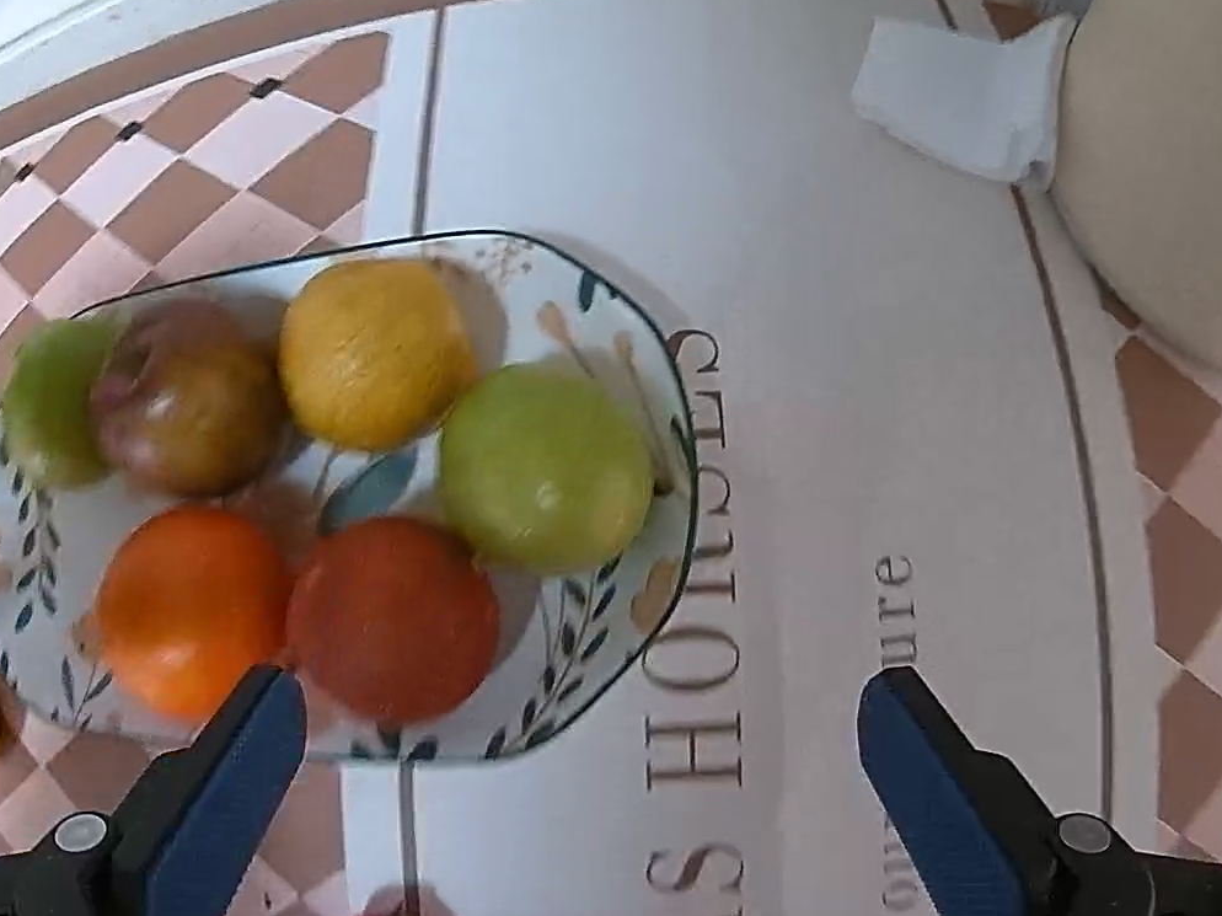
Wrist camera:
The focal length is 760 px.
What 3D move in camera directions (left/right, up/down, forward/back) takes the green fruit near (546, 471) to the position of the floral plate near (573, 632)? 6mm right, 45mm down, 33mm forward
Estimate the width of the green fruit near (546, 471): is it above 99mm? No
